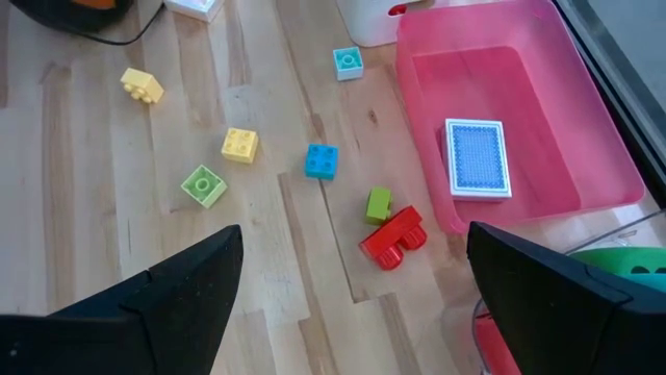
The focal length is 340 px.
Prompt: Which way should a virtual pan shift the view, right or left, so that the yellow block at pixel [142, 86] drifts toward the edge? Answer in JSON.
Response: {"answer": "right"}

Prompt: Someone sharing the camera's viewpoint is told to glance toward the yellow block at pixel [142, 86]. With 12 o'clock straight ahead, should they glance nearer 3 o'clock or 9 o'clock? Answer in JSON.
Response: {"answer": "9 o'clock"}

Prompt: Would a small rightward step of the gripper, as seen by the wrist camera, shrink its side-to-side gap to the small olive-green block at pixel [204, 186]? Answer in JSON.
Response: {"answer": "no"}

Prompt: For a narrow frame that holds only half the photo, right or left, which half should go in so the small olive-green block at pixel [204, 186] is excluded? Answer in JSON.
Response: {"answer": "right"}

